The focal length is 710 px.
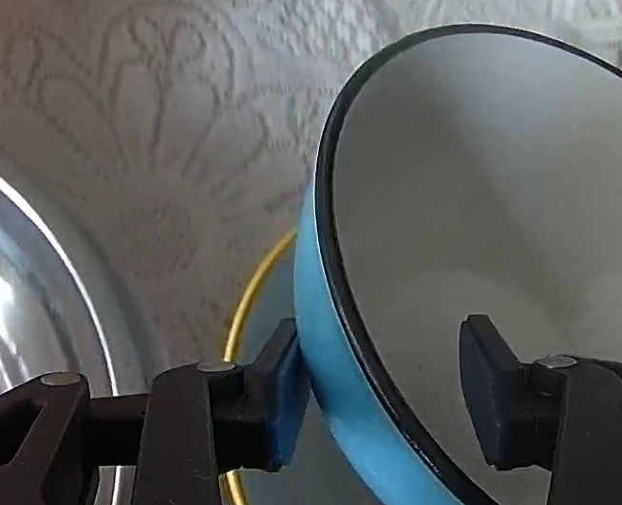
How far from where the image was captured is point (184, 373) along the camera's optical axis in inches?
4.03

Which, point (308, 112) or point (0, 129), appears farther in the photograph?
point (308, 112)

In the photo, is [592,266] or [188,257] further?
[188,257]

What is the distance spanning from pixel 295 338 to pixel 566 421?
0.058 meters

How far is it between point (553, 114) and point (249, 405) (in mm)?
129

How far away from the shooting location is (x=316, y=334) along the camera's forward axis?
4.93 inches

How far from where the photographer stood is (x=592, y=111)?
0.611 ft

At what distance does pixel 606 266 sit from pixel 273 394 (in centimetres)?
13.3

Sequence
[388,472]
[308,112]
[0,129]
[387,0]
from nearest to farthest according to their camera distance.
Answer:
[388,472] < [0,129] < [308,112] < [387,0]

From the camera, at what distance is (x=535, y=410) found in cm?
10.3

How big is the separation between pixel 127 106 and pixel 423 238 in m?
0.152

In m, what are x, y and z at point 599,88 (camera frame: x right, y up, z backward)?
(0.080, 0.045, -0.183)

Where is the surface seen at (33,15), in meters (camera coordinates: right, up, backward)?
(-0.122, 0.098, -0.279)

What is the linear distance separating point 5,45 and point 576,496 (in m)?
0.276

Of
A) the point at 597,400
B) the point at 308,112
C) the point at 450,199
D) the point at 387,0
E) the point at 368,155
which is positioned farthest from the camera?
the point at 387,0

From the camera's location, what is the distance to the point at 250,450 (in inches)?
4.01

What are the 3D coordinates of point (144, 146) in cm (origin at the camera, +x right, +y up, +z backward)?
(-6.7, 4.1, -27.6)

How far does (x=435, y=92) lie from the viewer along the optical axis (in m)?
0.173

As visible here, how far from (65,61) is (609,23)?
13.36 inches

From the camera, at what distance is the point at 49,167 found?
0.841 ft

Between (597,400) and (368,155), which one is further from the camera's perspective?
(368,155)

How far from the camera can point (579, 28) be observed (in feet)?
1.418

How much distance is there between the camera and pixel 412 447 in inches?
4.28
